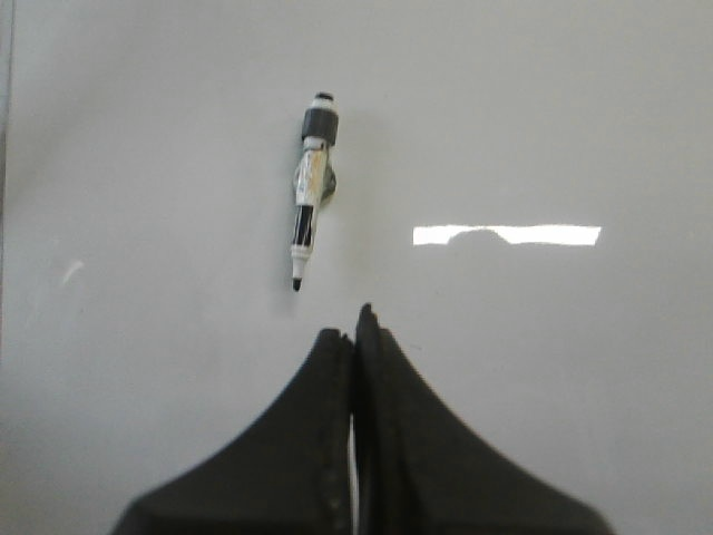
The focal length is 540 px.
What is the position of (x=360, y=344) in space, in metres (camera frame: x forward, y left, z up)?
(0.120, -0.001, -0.022)

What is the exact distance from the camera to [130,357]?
0.383m

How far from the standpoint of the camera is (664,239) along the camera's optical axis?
371 millimetres

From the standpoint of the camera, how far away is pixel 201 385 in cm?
38.0

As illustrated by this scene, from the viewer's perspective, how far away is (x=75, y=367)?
0.384 m

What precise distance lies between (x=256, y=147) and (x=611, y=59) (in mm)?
253

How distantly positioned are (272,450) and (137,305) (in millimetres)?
345

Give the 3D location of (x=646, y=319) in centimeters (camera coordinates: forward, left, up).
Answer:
(36.9, -19.4, -5.1)

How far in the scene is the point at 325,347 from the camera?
11.4cm

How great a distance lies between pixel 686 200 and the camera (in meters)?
0.371

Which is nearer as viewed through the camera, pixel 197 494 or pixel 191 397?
pixel 197 494

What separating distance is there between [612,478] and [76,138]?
0.436m

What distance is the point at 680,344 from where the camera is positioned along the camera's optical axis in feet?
1.203

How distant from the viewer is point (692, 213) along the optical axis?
0.370 metres

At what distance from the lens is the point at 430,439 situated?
78mm

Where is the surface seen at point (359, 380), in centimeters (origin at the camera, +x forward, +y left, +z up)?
(11.3, 0.0, -2.8)

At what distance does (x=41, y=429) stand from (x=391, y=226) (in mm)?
281

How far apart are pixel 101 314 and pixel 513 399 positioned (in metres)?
0.290

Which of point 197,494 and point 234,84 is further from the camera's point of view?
point 234,84

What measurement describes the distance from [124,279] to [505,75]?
11.92 inches
